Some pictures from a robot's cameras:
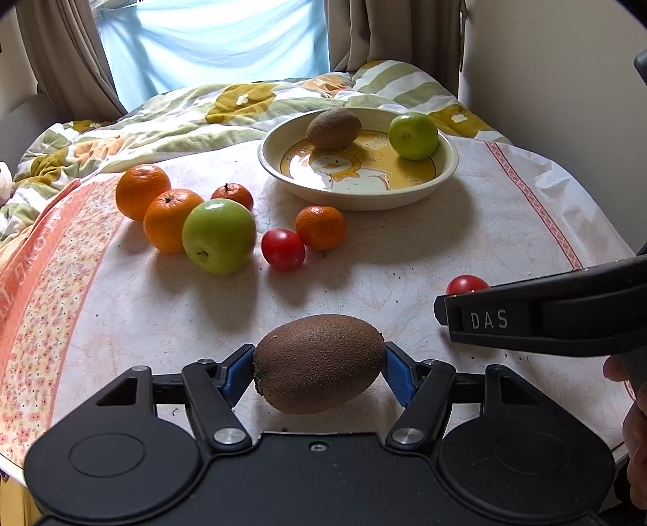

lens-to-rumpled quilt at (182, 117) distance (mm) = 888
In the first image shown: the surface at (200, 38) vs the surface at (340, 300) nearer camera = surface at (340, 300)
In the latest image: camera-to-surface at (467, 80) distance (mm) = 1023
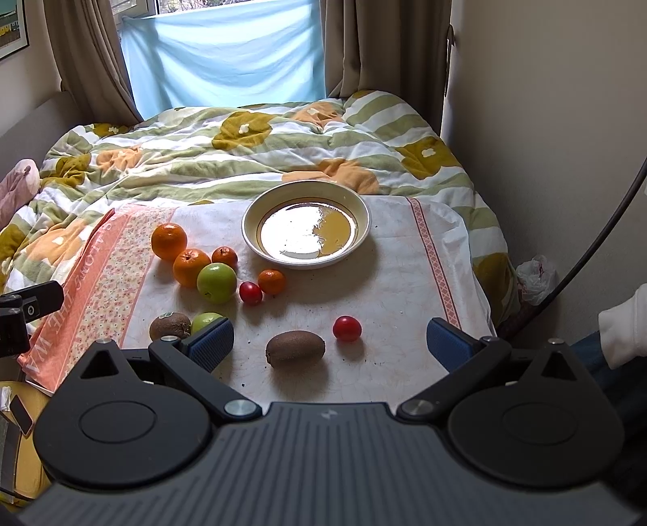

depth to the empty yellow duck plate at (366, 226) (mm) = 450
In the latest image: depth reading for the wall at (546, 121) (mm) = 668
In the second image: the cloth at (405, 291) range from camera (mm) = 407
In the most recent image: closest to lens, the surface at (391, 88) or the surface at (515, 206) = surface at (515, 206)
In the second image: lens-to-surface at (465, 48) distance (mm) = 1026
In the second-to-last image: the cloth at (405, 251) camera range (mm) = 227
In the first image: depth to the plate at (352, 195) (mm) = 216
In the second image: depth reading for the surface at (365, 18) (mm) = 1006
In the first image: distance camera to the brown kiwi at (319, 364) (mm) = 123
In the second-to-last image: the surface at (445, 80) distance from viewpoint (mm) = 1108
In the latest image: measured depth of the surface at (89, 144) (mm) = 1076
